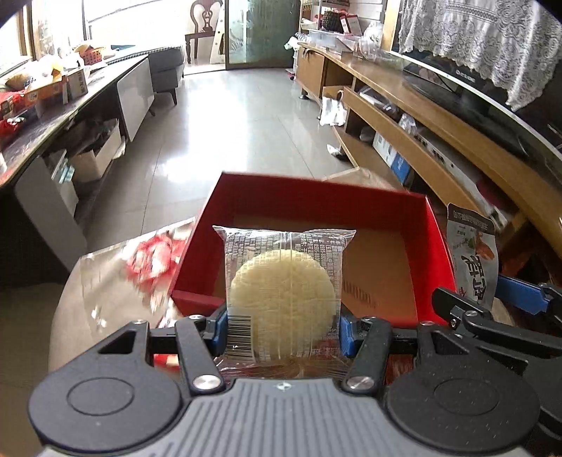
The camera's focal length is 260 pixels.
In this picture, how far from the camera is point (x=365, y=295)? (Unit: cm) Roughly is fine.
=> 29 cm or so.
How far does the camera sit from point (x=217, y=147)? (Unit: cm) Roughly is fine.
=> It's about 102 cm away.
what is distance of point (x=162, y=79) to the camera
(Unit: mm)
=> 1186 mm from the camera.
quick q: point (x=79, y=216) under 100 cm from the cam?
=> yes
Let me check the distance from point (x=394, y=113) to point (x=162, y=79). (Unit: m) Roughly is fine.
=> Somewhere around 1.31 m.
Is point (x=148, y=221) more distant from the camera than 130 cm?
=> no
